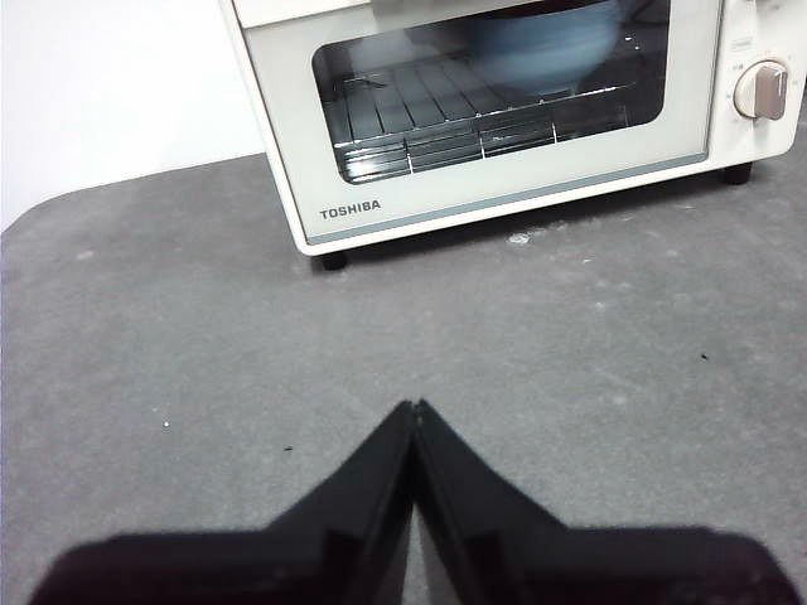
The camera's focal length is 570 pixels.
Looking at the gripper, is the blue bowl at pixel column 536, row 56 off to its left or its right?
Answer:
Right.
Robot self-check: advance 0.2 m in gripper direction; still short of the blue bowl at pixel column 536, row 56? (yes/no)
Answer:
Yes.
